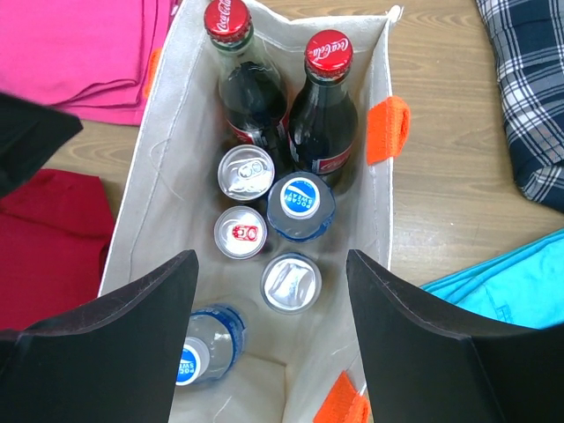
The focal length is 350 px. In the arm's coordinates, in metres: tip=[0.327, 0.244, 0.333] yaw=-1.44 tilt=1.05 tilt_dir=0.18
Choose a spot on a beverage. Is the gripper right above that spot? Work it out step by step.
Beverage: pixel (300, 211)
Where the gripper would land: (293, 267)
Offset right in the image ≈ 0.009 m
Offset up in the image ≈ 0.040 m
Image right, in the arm's axes = (cos(yaw), sin(yaw)) = (cos(-1.44), sin(-1.44)) = (0.130, -0.991)
Image up, in the arm's axes = (-sin(yaw), cos(yaw)) = (0.991, 0.130)
Move = offset right · image right + offset up · image up = 0.009 · (0.130, -0.991) + 0.040 · (0.991, 0.130) = (0.041, -0.004) m
Goal = tip + move = (0.327, 0.244) + (0.041, -0.004) = (0.368, 0.240) m
Length of the move = √(0.041² + (-0.004)²) = 0.041 m
Lined up (within 0.02 m)? 0.041 ≥ 0.02, so no
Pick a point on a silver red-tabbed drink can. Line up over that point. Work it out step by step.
Silver red-tabbed drink can: pixel (240, 231)
Where the gripper would land: (293, 267)
Offset right in the image ≈ -0.053 m
Offset up in the image ≈ 0.035 m
Image right, in the arm's axes = (cos(yaw), sin(yaw)) = (cos(-1.44), sin(-1.44)) = (0.130, -0.991)
Image up, in the arm's axes = (-sin(yaw), cos(yaw)) = (0.991, 0.130)
Move = offset right · image right + offset up · image up = -0.053 · (0.130, -0.991) + 0.035 · (0.991, 0.130) = (0.028, 0.057) m
Goal = tip + move = (0.327, 0.244) + (0.028, 0.057) = (0.355, 0.301) m
Length of the move = √(0.028² + 0.057²) = 0.064 m
Lined up to begin with (within 0.02 m)? 0.064 ≥ 0.02, so no
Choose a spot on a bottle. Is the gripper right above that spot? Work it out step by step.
Bottle: pixel (323, 118)
Where the gripper would land: (293, 267)
Offset right in the image ≈ 0.028 m
Offset up in the image ≈ 0.105 m
Image right, in the arm's axes = (cos(yaw), sin(yaw)) = (cos(-1.44), sin(-1.44)) = (0.130, -0.991)
Image up, in the arm's axes = (-sin(yaw), cos(yaw)) = (0.991, 0.130)
Move = offset right · image right + offset up · image up = 0.028 · (0.130, -0.991) + 0.105 · (0.991, 0.130) = (0.108, -0.014) m
Goal = tip + move = (0.327, 0.244) + (0.108, -0.014) = (0.435, 0.230) m
Length of the move = √(0.108² + (-0.014)²) = 0.109 m
Lined up (within 0.02 m)? 0.109 ≥ 0.02, so no
